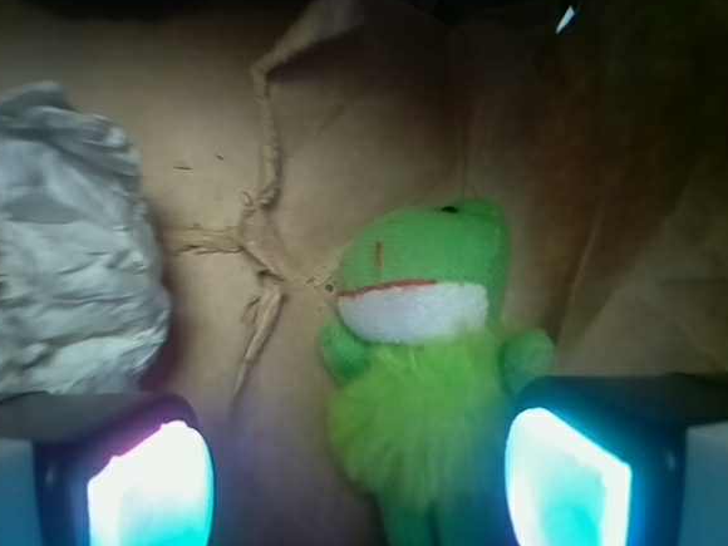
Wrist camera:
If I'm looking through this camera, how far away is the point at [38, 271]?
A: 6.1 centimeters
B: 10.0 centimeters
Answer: A
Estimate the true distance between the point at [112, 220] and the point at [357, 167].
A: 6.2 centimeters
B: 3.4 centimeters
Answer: A
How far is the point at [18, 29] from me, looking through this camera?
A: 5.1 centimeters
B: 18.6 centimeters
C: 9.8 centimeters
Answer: C
